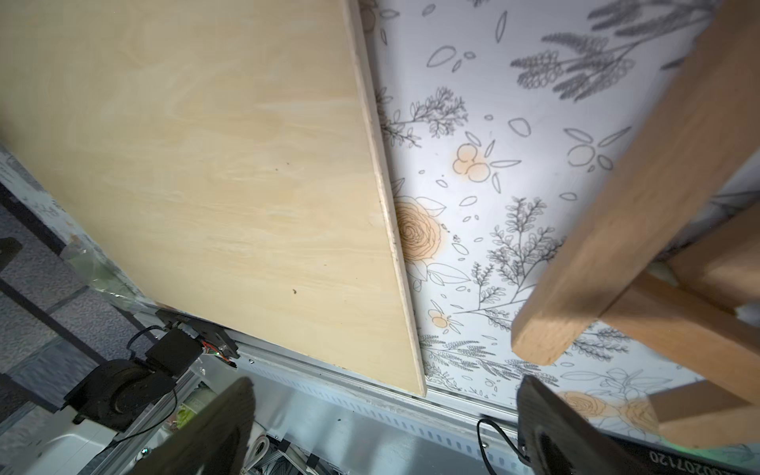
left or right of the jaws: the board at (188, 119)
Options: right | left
left
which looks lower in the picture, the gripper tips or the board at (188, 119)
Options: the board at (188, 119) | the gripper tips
the gripper tips
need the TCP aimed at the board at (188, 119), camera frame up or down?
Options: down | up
up
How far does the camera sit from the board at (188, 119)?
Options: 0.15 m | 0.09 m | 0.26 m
0.15 m
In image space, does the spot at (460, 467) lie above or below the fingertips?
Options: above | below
below
